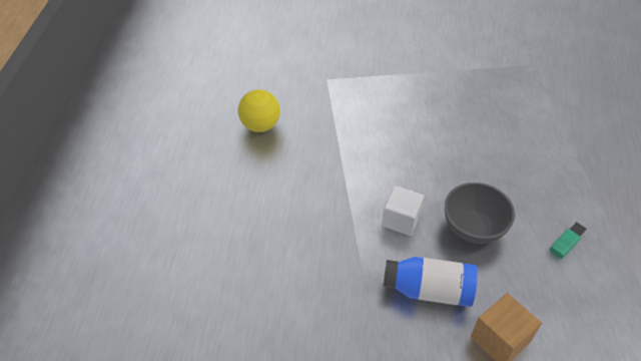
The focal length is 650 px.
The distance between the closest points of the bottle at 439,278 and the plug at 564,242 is 0.107 metres.
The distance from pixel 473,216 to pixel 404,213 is 0.098 metres.
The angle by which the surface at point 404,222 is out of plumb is 0°.
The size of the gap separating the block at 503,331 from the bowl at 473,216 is 0.075 metres.
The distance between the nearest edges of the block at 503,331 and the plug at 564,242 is 0.110 metres.
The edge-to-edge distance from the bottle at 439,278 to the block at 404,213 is 0.047 metres.
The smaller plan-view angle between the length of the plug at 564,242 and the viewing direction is 45°.
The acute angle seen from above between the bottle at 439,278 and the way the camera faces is 81°.
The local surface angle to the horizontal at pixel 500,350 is 90°.
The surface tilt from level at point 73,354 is 0°.
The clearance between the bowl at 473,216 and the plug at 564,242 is 0.054 metres.
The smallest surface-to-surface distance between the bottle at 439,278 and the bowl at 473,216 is 0.035 metres.
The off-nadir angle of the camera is 39°.
